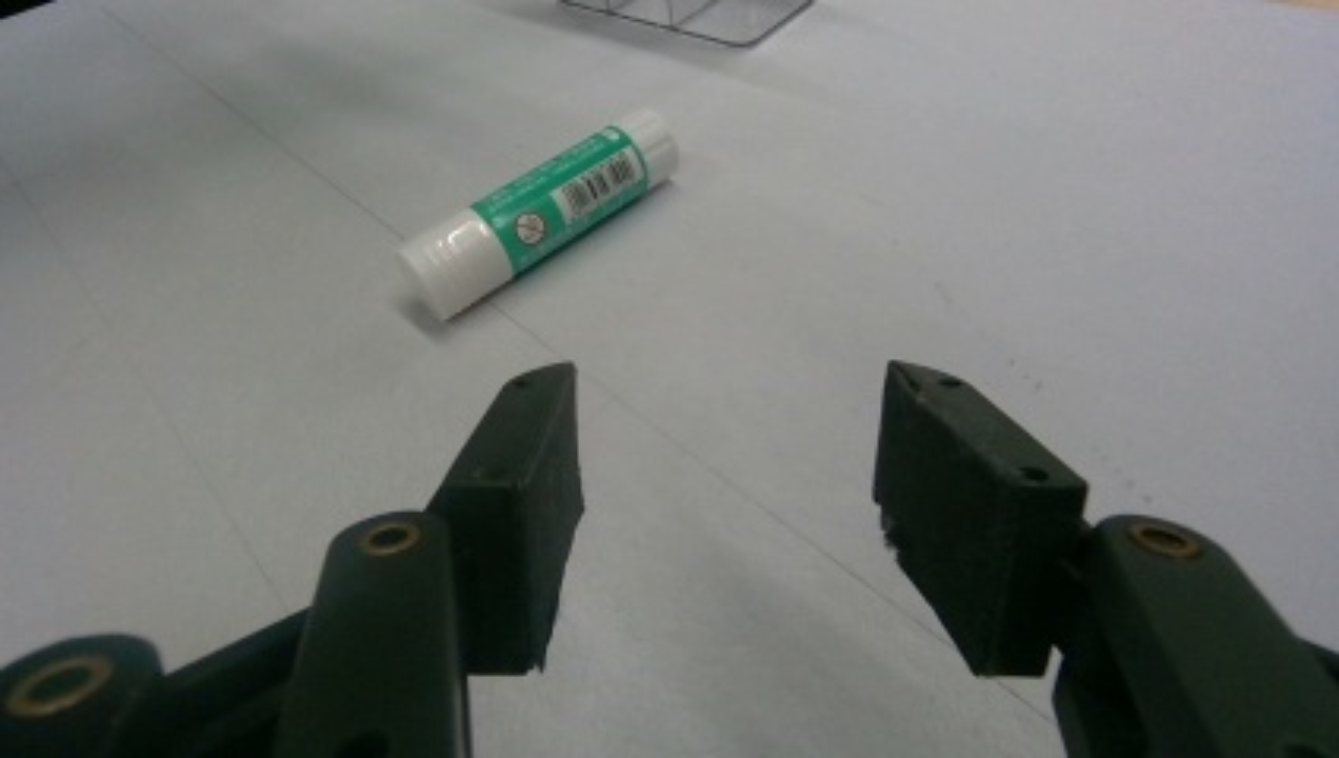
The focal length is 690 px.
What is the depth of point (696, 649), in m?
0.142
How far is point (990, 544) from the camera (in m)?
0.073
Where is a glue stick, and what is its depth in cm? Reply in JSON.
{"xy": [462, 260], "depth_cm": 20.0}
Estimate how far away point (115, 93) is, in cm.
35.5
